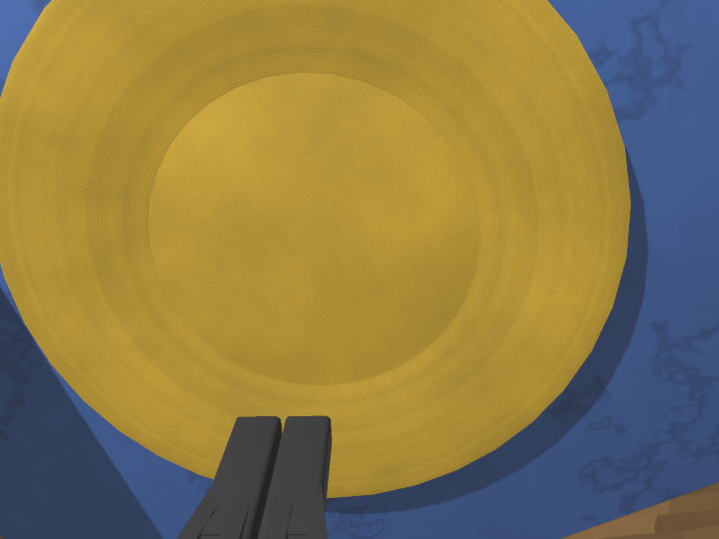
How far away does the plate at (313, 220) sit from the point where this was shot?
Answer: 21.3 centimeters
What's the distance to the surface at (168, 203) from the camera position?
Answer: 21.1 centimeters
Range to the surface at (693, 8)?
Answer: 18.3 centimeters
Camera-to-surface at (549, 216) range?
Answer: 20.0 centimeters
